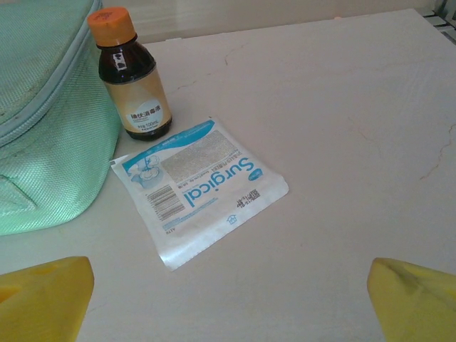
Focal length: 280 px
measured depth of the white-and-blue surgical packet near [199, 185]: 205 millimeters
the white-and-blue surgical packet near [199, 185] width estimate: 93 millimeters
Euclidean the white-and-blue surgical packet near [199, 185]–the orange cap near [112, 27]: 121 millimeters
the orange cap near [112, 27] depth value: 183 millimeters
